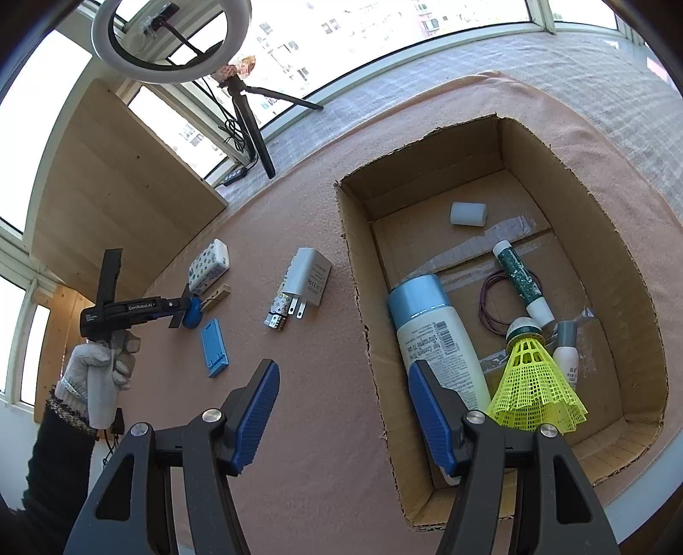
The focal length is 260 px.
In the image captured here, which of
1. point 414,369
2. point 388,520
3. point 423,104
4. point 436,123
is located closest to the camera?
point 414,369

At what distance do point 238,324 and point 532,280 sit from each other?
0.308 metres

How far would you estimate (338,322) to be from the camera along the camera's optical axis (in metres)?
0.239

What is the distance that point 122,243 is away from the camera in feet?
1.412

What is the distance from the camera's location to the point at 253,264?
332 millimetres

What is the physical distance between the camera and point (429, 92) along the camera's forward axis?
29.4 cm

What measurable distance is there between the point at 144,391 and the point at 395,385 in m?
0.514

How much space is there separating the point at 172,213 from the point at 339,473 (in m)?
0.514

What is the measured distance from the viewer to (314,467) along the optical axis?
0.198m

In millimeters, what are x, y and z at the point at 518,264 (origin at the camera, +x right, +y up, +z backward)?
(125, 23, -157)

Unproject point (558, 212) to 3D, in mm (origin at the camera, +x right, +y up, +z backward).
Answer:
(167, 65, -146)

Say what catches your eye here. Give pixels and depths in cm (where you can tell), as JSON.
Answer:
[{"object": "bottle", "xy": [436, 337], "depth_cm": 15.7}, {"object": "cardboard box", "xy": [359, 273], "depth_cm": 17.5}, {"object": "yellow mesh shuttlecock", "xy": [534, 384]}]

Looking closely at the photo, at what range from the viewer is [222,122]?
0.395 metres

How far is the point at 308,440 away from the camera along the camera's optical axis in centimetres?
21.0

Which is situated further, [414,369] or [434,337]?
[434,337]

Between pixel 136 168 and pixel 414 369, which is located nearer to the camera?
pixel 414 369

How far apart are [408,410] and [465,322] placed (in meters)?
0.077

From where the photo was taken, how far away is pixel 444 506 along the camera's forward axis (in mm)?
111
